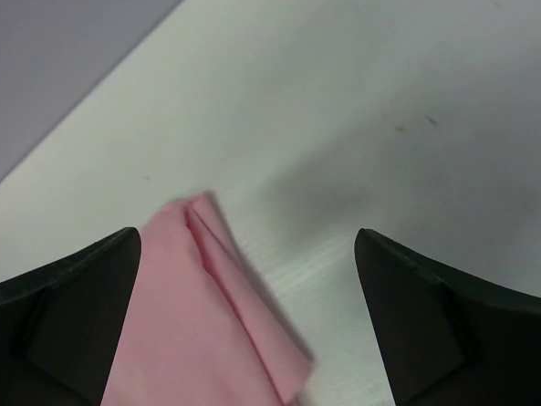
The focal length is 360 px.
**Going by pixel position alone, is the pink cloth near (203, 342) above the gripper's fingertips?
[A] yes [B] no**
B

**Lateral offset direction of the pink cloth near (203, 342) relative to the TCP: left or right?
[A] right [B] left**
B

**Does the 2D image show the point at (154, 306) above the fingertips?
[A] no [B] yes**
A

